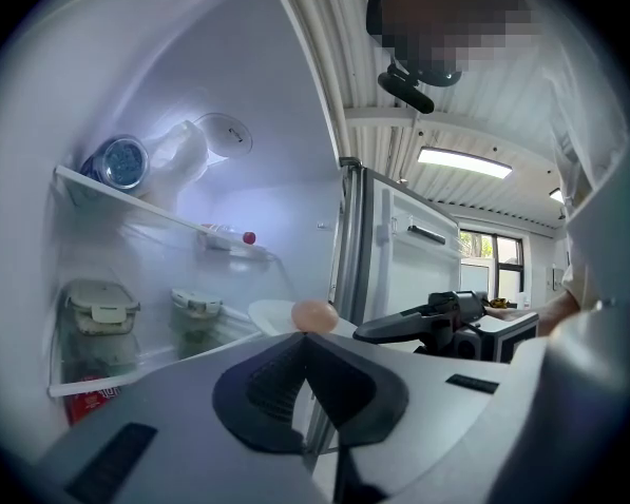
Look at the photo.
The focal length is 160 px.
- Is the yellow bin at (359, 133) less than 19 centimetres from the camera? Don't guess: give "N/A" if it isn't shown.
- N/A
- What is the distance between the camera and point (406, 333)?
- Roughly 14.4 centimetres from the viewpoint.
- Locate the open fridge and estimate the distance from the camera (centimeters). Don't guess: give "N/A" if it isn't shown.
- (288, 196), 42.4 centimetres
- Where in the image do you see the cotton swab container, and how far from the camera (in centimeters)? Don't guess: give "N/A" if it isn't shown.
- N/A
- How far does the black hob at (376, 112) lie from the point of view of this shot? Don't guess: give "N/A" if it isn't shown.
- N/A
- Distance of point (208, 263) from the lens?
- I'd estimate 44.9 centimetres.
